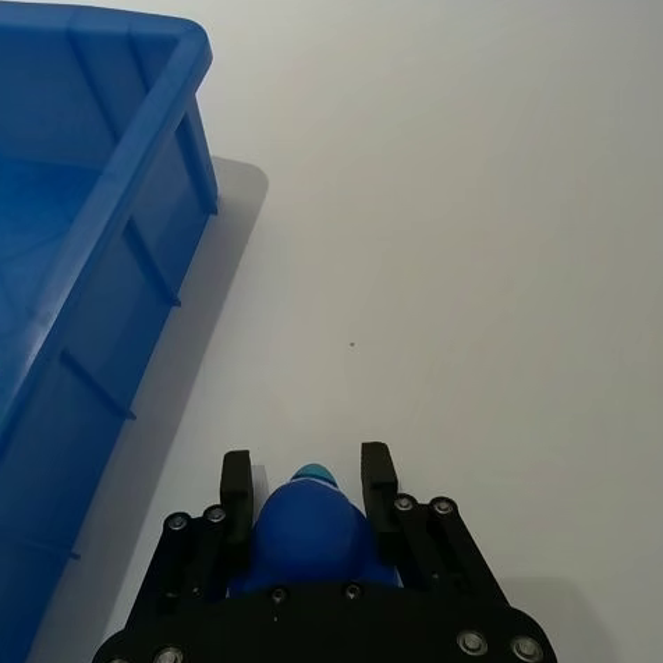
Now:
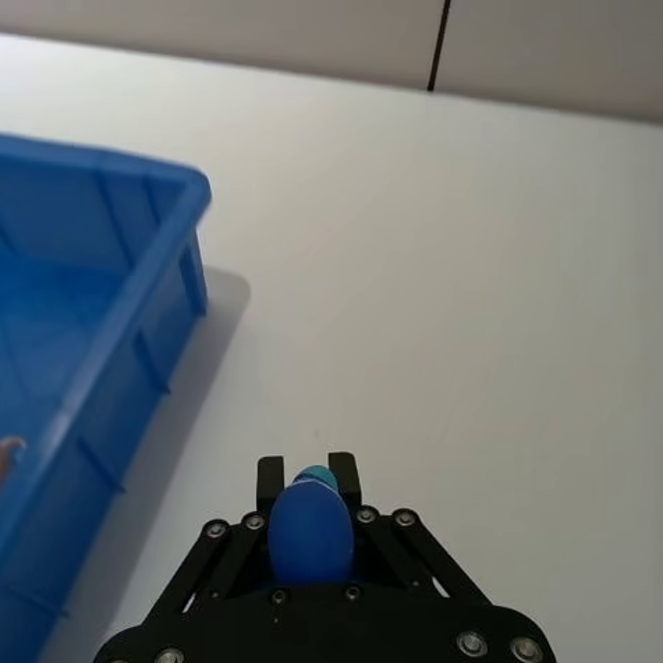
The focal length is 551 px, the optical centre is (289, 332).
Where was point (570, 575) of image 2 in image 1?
out of view
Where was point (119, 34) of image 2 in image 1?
out of view
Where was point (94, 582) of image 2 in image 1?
[106, 520]
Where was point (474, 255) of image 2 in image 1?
[535, 126]
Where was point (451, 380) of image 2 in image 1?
[513, 275]
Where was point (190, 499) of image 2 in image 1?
[210, 423]
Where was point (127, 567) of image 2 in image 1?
[142, 502]
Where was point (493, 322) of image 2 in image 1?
[562, 204]
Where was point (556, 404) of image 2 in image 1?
[643, 297]
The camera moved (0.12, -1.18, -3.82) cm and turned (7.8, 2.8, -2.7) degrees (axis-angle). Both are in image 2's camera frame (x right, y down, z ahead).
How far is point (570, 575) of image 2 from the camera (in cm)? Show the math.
Same point in image 1: out of view, so can't triangulate
Depth ~ 20.6 cm
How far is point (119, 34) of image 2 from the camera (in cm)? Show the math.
Same point in image 1: out of view, so can't triangulate
Depth ~ 44.6 cm
